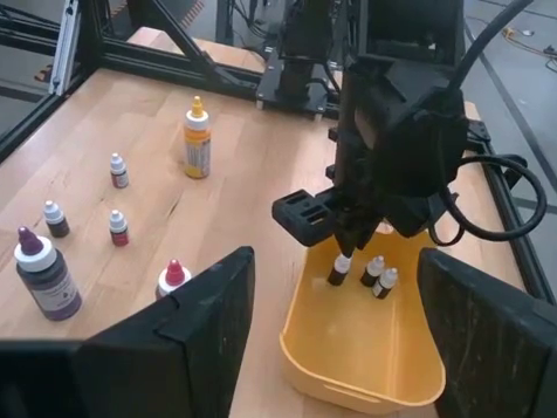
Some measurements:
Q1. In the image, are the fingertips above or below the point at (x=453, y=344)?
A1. In the image, the fingertips are above the point at (x=453, y=344).

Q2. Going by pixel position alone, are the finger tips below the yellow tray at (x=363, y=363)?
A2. No.

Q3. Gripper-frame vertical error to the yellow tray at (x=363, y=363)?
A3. Shift 0.234 m down.

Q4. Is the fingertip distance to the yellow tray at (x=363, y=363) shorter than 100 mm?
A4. no

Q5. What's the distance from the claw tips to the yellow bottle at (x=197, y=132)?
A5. 0.411 m from the fingertips.

